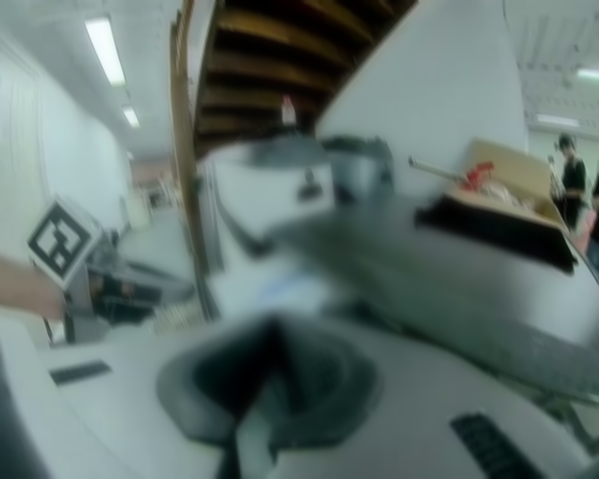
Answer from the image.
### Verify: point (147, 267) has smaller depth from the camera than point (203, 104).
yes

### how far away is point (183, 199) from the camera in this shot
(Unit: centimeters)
134.0 cm or so.

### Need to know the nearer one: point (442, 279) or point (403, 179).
It looks like point (442, 279) is nearer.

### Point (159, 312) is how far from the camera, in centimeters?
Maybe 68.2 cm.

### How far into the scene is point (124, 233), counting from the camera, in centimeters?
Approximately 291.8 cm.

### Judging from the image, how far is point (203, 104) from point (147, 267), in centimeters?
Roughly 135.8 cm.

